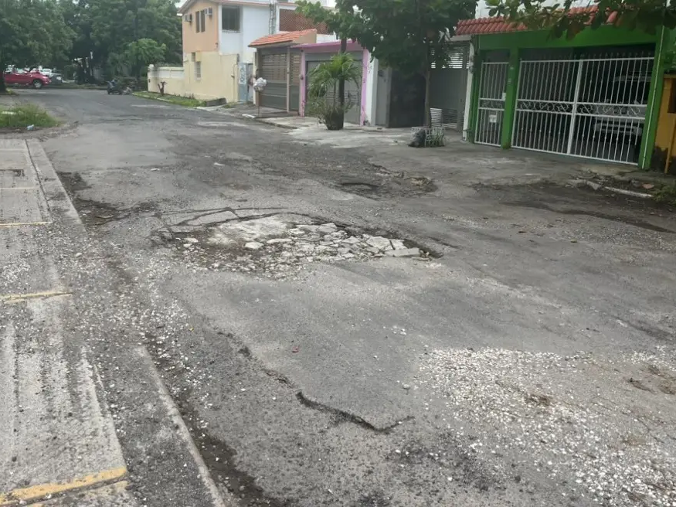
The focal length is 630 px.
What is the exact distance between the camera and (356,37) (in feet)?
54.0

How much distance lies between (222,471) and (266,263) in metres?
3.29

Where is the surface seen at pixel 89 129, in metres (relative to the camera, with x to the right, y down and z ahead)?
(-7.48, -3.73, 18.74)

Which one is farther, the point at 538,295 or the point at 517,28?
the point at 517,28

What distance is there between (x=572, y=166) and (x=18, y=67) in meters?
41.1

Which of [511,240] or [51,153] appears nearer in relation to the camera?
[511,240]

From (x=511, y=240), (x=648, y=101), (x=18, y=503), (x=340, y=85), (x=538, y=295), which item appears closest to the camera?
(x=18, y=503)

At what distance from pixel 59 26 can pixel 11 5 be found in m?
6.68

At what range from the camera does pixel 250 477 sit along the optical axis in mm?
3009

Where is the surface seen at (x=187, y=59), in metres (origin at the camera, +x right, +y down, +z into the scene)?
(-10.33, -13.32, 42.87)

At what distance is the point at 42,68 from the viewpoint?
209 ft

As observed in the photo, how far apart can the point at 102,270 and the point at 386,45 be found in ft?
39.2

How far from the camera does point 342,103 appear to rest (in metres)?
20.6

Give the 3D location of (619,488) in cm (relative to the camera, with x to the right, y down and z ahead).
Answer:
(132, 110, 298)

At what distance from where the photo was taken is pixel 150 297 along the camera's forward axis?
5.24 m

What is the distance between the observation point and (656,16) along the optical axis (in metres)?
8.74

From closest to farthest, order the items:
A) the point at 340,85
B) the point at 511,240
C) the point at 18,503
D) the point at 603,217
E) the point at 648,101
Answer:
the point at 18,503 → the point at 511,240 → the point at 603,217 → the point at 648,101 → the point at 340,85

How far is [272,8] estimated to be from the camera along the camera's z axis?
3726cm

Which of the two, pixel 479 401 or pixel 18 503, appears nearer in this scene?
pixel 18 503

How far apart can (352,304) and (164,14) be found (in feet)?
185

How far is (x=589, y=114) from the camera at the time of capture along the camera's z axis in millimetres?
13186

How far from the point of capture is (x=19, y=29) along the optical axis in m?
39.0

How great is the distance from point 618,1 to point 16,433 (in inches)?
360
